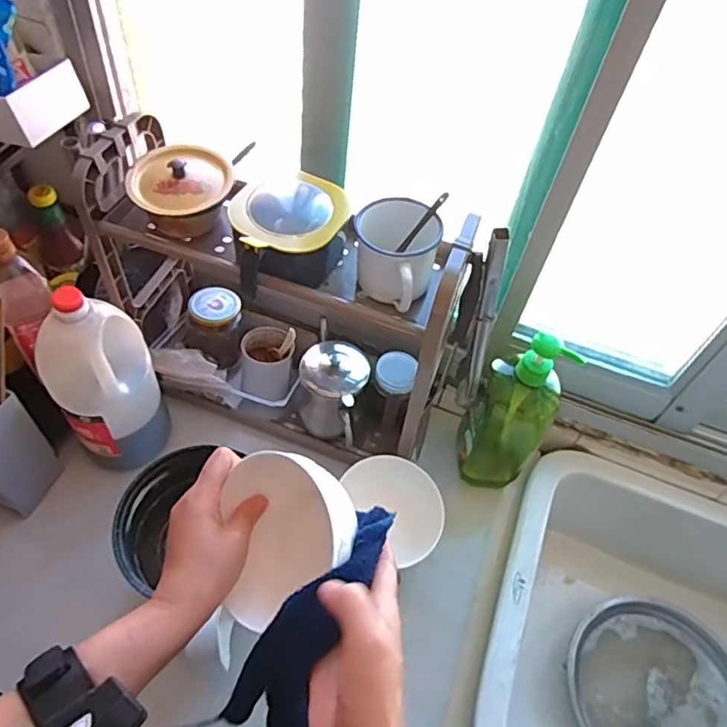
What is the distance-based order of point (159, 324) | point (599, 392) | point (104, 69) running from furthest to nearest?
point (159, 324) > point (599, 392) > point (104, 69)

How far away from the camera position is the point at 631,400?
2.602 ft

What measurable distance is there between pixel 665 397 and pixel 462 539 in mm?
323

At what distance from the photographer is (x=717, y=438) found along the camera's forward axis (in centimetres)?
79.6

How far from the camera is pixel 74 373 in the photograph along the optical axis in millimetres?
643

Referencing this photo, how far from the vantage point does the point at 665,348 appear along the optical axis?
75.3 centimetres

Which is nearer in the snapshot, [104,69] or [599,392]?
[104,69]

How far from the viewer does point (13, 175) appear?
77.1cm

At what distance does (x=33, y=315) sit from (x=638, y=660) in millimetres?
912

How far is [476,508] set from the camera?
846mm

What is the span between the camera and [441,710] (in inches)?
27.09

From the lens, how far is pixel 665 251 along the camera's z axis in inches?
27.60

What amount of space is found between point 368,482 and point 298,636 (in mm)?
242

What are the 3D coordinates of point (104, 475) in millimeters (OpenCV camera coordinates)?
(-356, 152, 803)

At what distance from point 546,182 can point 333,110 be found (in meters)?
0.235

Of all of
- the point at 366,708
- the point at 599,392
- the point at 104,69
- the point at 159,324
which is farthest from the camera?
the point at 159,324

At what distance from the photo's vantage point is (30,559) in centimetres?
74.0

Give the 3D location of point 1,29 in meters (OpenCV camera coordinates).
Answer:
(-0.354, -0.326, 0.551)

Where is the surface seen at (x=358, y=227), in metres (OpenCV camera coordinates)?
(-0.006, -0.137, 0.582)

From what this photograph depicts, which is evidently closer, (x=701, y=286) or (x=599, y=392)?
(x=701, y=286)

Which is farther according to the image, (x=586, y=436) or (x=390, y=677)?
(x=586, y=436)

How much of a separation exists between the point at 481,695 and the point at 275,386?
1.534 feet

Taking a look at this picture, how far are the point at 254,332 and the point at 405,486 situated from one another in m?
0.324
